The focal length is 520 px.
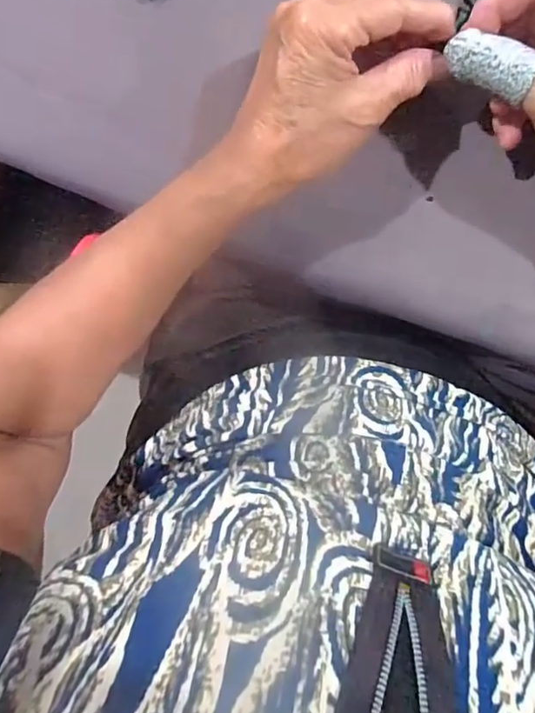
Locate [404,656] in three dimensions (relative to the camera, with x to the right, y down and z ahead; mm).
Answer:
(52, 110, 208)

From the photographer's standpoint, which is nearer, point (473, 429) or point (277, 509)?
point (277, 509)

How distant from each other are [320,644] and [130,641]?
6.8 cm

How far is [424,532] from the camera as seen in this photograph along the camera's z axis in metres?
0.256

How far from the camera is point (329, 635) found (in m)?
0.208

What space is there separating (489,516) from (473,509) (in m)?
0.014

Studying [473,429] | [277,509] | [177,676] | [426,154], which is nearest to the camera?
[177,676]

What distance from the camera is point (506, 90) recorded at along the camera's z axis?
8.29 inches

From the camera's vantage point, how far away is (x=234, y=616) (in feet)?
0.690

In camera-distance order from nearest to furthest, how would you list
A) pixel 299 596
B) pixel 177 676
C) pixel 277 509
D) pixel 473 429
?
pixel 177 676 < pixel 299 596 < pixel 277 509 < pixel 473 429

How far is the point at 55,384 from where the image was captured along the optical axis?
0.976ft

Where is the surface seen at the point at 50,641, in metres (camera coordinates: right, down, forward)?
(-0.077, 0.100, 0.212)

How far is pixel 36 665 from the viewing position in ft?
0.670

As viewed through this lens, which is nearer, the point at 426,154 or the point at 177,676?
the point at 177,676

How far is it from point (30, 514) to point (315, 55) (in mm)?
257

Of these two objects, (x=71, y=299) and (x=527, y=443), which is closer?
(x=71, y=299)

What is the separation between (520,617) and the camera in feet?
0.766

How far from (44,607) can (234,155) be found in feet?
0.667

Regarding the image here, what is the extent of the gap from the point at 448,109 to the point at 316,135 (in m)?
0.097

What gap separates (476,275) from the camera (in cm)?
28.8

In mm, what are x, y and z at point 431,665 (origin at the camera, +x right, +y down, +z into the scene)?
(62, 113, 208)

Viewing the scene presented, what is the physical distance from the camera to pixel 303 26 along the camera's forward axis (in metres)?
0.203

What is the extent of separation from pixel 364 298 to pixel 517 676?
0.620 ft
